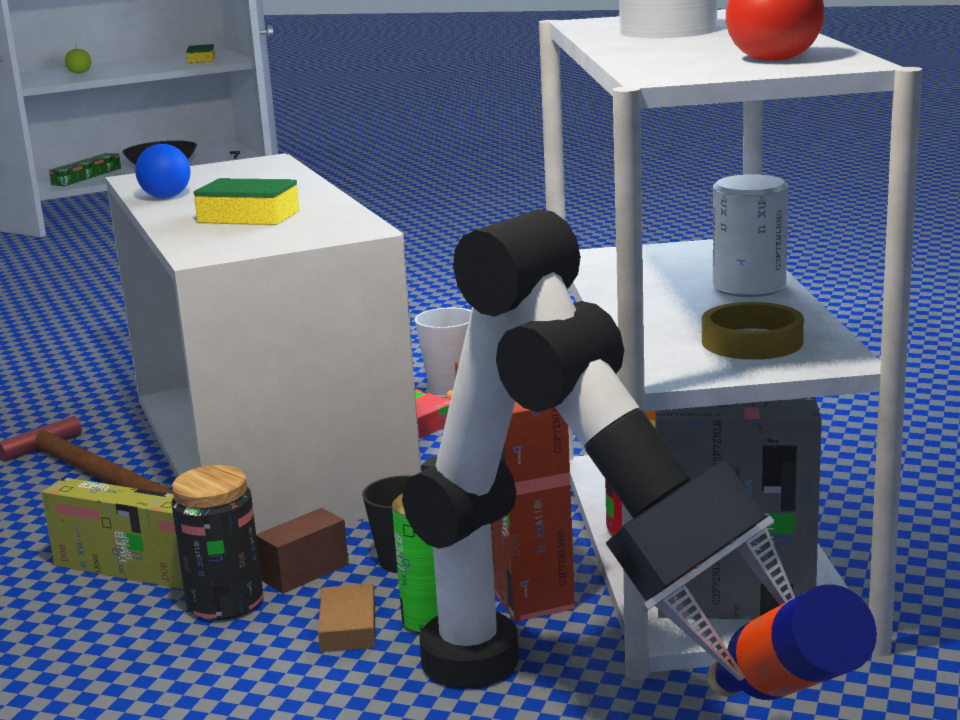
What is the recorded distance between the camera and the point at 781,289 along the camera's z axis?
56.47 inches

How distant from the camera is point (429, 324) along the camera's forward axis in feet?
6.501

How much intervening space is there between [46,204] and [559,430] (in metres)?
2.161

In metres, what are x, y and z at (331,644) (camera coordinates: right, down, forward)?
(-0.142, 0.271, 1.351)

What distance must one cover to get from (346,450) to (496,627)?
0.350m

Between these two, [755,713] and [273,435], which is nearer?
[755,713]

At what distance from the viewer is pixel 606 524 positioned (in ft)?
4.975

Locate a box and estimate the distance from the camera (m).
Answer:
(113, 531), 1.495 m

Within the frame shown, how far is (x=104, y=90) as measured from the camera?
137.15 inches

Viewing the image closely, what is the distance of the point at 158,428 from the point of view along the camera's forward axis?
6.122 feet

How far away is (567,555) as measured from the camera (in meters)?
1.381

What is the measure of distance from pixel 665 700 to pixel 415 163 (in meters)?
2.277

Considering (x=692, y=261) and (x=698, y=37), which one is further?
(x=692, y=261)

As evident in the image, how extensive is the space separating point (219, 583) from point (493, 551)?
27.3 cm

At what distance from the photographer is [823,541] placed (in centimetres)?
150.6

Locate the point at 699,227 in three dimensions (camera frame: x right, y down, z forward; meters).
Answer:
(0.418, -0.252, 2.700)

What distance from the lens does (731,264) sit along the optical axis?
141.5cm

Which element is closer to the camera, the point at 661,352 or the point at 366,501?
the point at 661,352
